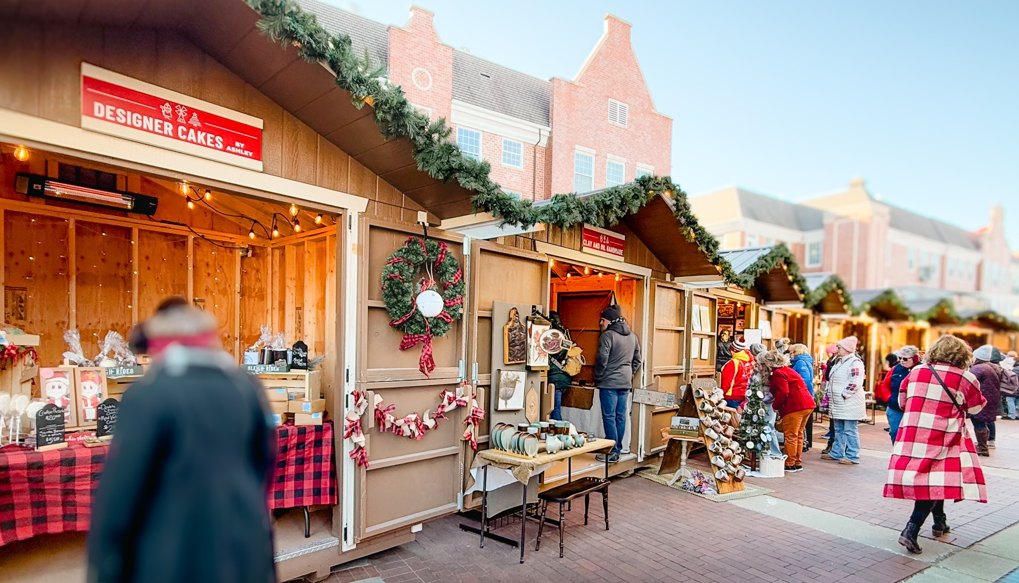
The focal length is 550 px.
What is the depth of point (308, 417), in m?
4.473
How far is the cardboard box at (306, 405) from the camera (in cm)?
451.2
